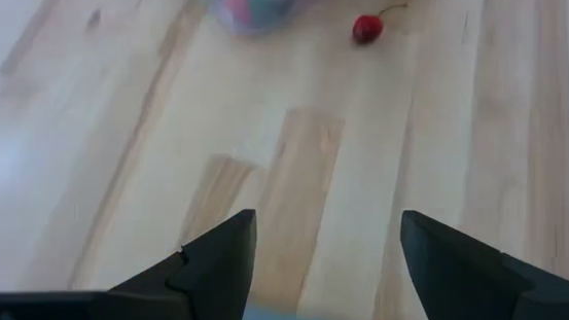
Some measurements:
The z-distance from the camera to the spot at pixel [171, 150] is 24 centimetres.
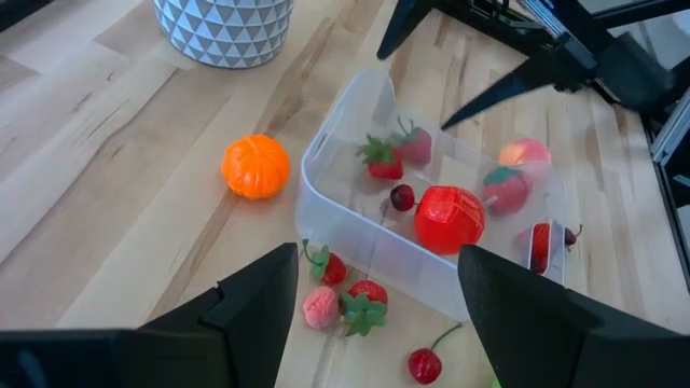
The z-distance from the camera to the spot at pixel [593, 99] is 54 centimetres.
